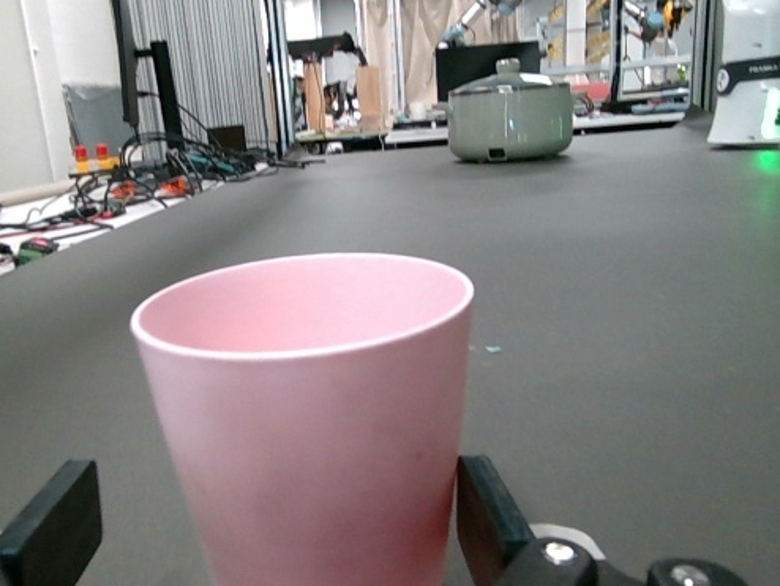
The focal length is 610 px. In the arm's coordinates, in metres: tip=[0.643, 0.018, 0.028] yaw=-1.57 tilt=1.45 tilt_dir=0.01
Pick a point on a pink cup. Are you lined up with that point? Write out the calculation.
Pink cup: pixel (307, 376)
Spot straight below the gripper: (292, 570)
Offset right in the image: about 0.014 m
Offset up in the image: about -0.050 m (measured parallel to the ground, though from here the point appears above the landing spot)
Image right, in the arm's axes = (cos(yaw), sin(yaw)) = (cos(-1.57), sin(-1.57)) = (0.001, -1.000)
Image up, in the arm's axes = (-sin(yaw), cos(yaw)) = (1.000, 0.001)
Move = offset right * image right + offset up * image up = 0.014 * (0.001, -1.000) + (-0.050) * (1.000, 0.001) = (-0.050, -0.014) m
New position = tip + move = (0.643, 0.018) + (-0.050, -0.014) = (0.593, 0.004) m
Length of the move = sqrt((-0.050)^2 + (-0.014)^2) = 0.052 m
Lined up (within 0.02 m)? 0.052 >= 0.02, so no
